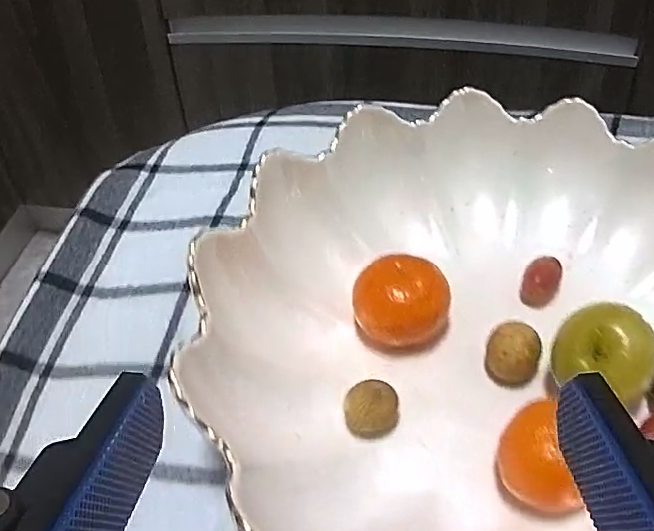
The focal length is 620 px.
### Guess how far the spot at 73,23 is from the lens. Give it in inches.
29.2 inches

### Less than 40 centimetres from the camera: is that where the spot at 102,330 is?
yes

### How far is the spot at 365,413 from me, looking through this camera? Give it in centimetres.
25.2 centimetres

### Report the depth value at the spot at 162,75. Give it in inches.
30.8 inches

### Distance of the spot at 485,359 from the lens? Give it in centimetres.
28.0 centimetres

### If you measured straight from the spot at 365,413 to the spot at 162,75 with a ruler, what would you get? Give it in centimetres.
66.2 centimetres

